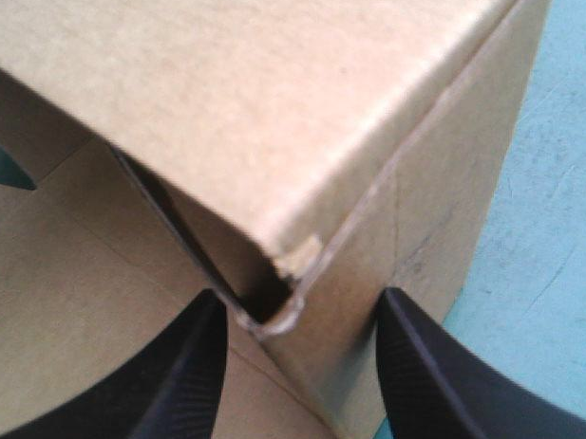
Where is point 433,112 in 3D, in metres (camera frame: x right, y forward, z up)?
(0.025, 0.082, 0.019)

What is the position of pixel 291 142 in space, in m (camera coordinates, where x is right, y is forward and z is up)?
(0.000, 0.069, 0.011)

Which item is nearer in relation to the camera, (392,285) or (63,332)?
(392,285)

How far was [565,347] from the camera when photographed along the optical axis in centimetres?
23.1

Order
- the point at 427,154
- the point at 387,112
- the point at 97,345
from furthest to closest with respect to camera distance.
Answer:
1. the point at 97,345
2. the point at 427,154
3. the point at 387,112

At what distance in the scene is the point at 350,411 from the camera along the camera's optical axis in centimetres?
15.3

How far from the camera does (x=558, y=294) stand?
0.794ft

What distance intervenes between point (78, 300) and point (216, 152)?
0.827 ft

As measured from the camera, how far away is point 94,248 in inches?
11.65

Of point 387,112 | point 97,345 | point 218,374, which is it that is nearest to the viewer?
point 387,112

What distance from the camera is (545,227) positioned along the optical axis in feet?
0.85

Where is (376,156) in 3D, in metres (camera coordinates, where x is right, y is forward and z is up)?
(0.013, 0.074, 0.010)

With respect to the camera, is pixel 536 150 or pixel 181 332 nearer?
pixel 181 332

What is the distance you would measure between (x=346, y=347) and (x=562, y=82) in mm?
266

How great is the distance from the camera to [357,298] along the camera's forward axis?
0.334ft

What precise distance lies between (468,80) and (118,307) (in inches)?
9.73

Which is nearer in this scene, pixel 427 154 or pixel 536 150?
pixel 427 154

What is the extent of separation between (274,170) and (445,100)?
37mm

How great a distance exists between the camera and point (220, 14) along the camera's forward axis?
0.276 feet

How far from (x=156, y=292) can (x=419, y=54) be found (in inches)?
9.37

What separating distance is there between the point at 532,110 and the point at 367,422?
0.703 feet

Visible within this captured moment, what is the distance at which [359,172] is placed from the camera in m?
0.07

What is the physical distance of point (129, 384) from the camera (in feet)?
0.26
